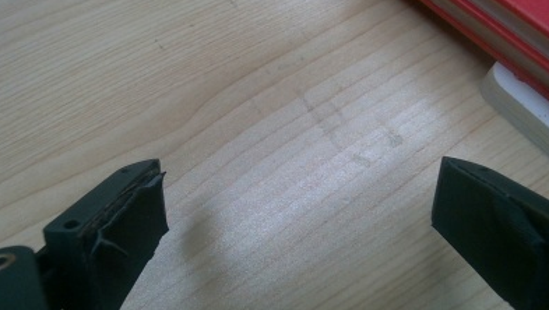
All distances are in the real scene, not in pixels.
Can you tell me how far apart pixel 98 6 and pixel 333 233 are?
166 millimetres

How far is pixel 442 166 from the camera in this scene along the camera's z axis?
0.09 metres

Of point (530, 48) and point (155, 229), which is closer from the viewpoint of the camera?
point (155, 229)

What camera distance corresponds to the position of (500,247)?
2.73 inches

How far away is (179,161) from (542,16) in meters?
0.14

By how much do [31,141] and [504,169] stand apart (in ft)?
0.64

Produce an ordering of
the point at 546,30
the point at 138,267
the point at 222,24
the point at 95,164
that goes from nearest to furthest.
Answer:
the point at 138,267 < the point at 546,30 < the point at 95,164 < the point at 222,24

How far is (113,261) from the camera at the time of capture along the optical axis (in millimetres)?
64

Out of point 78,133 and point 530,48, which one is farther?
point 78,133

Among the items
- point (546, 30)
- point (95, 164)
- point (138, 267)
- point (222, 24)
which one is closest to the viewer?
point (138, 267)

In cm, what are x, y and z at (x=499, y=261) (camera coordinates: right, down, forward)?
(5.1, 2.4, 7.0)

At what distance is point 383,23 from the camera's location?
0.468 ft

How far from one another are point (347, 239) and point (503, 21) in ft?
0.31

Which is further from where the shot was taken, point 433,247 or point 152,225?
point 433,247

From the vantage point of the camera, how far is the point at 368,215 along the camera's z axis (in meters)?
0.11

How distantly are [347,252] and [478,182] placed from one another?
0.160 feet

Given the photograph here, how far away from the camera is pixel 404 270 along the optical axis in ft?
0.34

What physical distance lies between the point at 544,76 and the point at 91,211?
0.14 meters

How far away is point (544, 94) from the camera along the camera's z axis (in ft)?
0.36

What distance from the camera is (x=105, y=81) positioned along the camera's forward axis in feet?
0.46

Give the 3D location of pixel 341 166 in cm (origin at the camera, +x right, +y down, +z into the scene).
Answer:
(2.6, 0.5, 11.8)

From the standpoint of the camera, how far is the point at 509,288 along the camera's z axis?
68mm

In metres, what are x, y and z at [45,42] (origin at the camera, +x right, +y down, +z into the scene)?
(-0.118, -0.058, 0.152)
